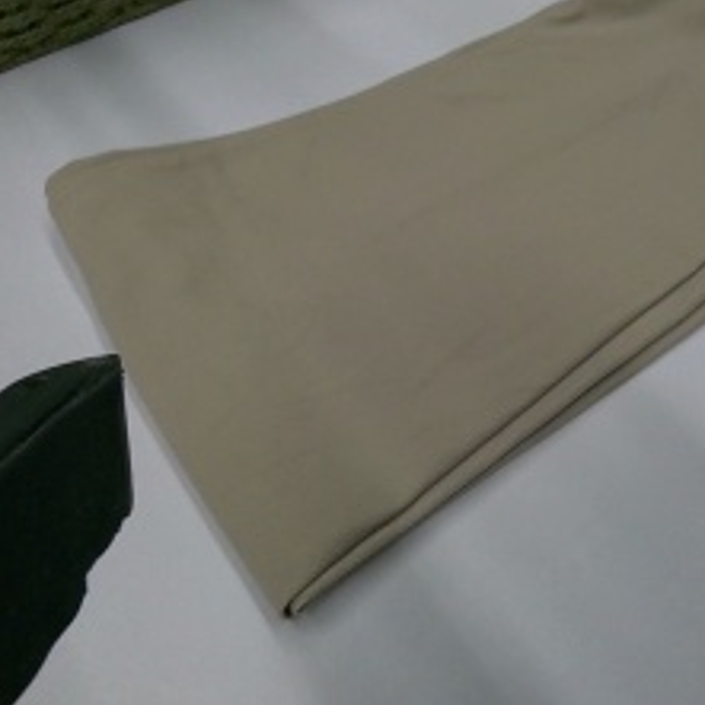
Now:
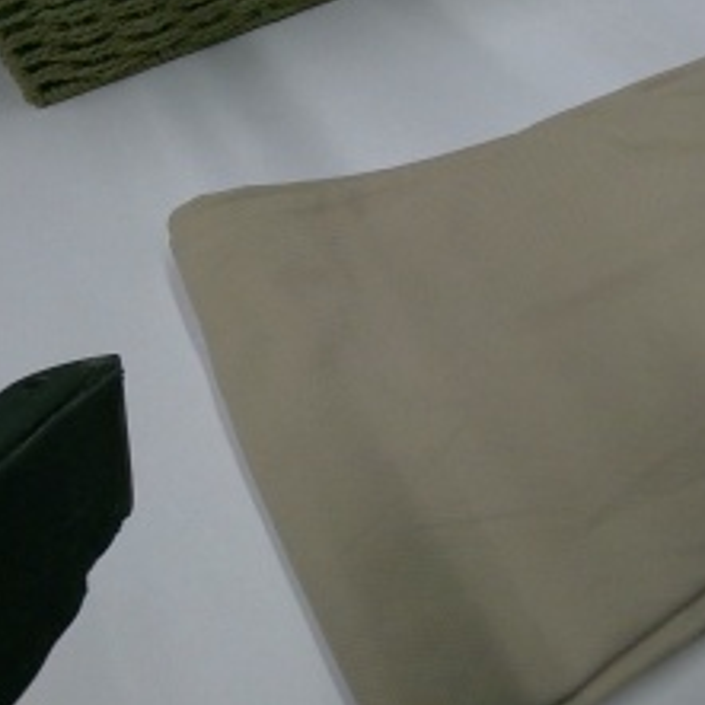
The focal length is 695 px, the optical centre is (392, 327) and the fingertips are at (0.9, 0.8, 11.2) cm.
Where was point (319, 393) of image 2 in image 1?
[189, 314]
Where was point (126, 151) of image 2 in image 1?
[1, 137]
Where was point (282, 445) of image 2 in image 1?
[158, 358]
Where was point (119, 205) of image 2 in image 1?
out of view
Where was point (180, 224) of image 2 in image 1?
[55, 188]
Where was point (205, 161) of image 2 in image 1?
[77, 139]
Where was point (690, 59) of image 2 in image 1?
[500, 28]
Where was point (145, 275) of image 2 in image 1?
[26, 240]
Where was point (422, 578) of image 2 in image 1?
[280, 445]
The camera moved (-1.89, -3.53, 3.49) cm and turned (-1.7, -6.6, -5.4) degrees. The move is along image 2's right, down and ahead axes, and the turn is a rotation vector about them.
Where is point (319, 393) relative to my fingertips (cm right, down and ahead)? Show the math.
Same point in image 1: (189, 314)
Lens distortion: small
Corrected for the turn = (189, 314) rotated by (1.7, 6.6, 5.4) degrees = (276, 279)
Parallax in y = 279 − 393 = -114 px
Pixels from centre = 279 − 327 = -48 px
Depth = (focal length × move down − pixels from centre × move ahead) / parallax = (695 × (-3.53) − (-48) × 3.49) / (-114) = (-2453.35 − (-167.52)) / (-114) = -2285.83 / (-114) = 20.1 cm
Right of the camera = (x − centre x) × depth / focal length = (319 − 392) × 20.1 / 695 = -2.1 cm
Down from the camera = (y − centre y) × depth / focal length = (393 − 327) × 20.1 / 695 = 1.9 cm
From the fingertips = (right, down, depth) − fingertips = (-2.1, 1.9, 20.1) − (0.9, 0.8, 11.2) = (-3.0, 1.1, 8.9) cm
If I closed now, would that point be between the fingertips? no
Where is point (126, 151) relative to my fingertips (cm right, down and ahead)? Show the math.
Same point in image 1: (1, 137)
Lens distortion: small
Corrected for the turn = (1, 137) rotated by (1.7, 6.6, 5.4) degrees = (117, 95)
Parallax in y = 95 − 151 = -56 px
Pixels from centre = 95 − 327 = -232 px
Depth = (focal length × move down − pixels from centre × move ahead) / parallax = (695 × (-3.53) − (-232) × 3.49) / (-56) = (-2453.35 − (-809.68)) / (-56) = -1643.67 / (-56) = 29.4 cm
Right of the camera = (x − centre x) × depth / focal length = (126 − 392) × 29.4 / 695 = -11.3 cm
Down from the camera = (y − centre y) × depth / focal length = (151 − 327) × 29.4 / 695 = -7.4 cm
From the fingertips = (right, down, depth) − fingertips = (-11.3, -7.4, 29.4) − (0.9, 0.8, 11.2) = (-12.2, -8.2, 18.2) cm
If I closed now, would that point be between the fingertips? no
